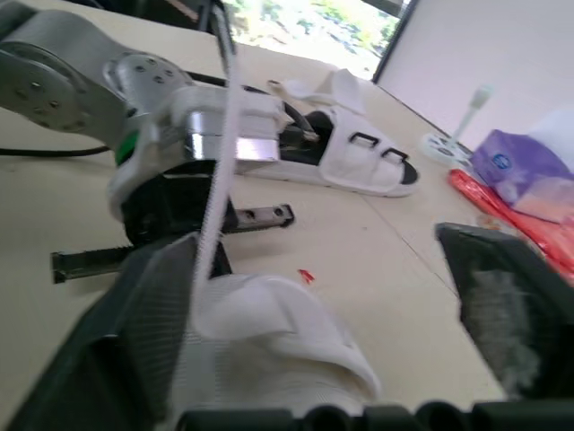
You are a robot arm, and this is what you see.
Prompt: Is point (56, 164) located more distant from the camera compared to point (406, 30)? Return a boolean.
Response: false

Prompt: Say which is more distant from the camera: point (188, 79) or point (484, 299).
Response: It would be point (188, 79).

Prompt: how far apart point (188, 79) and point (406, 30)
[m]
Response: About 0.925 metres.

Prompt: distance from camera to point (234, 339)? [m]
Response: It's about 0.128 metres away.

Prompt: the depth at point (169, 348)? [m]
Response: It's 0.076 metres away.

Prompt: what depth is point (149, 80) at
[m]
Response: 0.204 metres.

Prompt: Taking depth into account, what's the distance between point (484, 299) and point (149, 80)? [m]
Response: 0.204 metres or so.

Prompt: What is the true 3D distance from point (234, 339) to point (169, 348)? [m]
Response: Around 0.054 metres, point to point.

